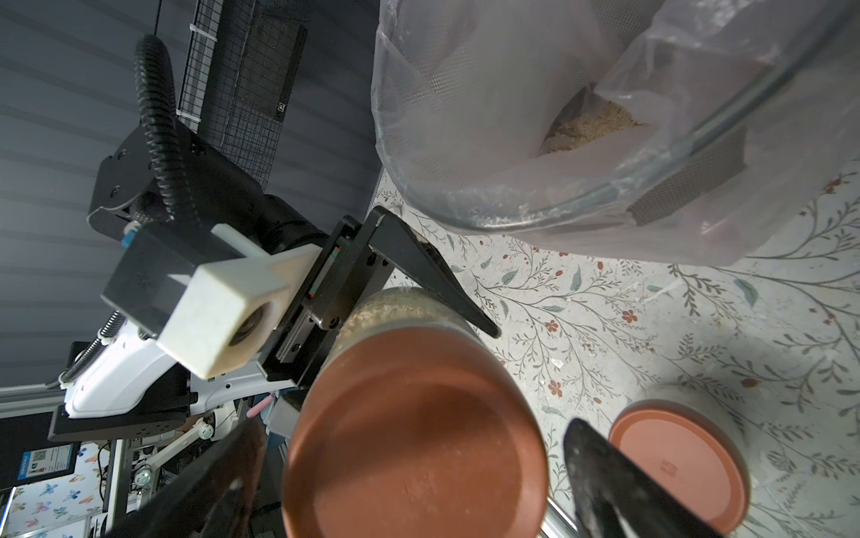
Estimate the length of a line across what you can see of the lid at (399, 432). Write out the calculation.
True size ≈ 7.0 cm
Edge pixels: (295, 432), (539, 432)
Apparent size = 539 - 295 = 244 px
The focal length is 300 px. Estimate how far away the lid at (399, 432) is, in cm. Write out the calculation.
Depth = focal length · true size / apparent size = 300 · 7.0 / 244 = 8.6 cm
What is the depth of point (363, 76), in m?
0.680
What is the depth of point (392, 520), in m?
0.087
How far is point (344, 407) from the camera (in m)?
0.082
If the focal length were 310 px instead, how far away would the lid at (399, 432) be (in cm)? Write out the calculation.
Depth = focal length · true size / apparent size = 310 · 7.0 / 244 = 8.9 cm
